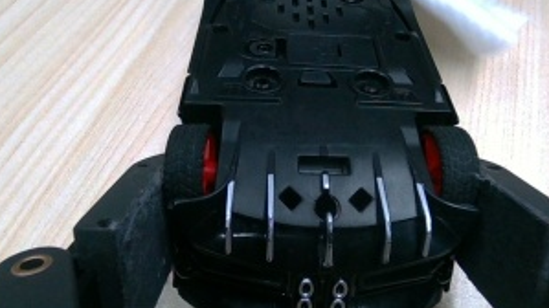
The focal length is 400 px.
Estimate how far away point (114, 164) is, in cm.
13.7
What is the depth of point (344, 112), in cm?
8.5
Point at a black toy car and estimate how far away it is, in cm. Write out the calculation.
Position in the image: (318, 153)
Edges: (180, 116), (474, 190)
Apparent size = sqrt((474 - 180)^2 + (190 - 116)^2) = 303 px
True size: about 6.3 cm
Distance from the camera = focal length * true size / apparent size = 400 * 6.3 / 303 = 8.3 cm
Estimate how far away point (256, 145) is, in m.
0.080
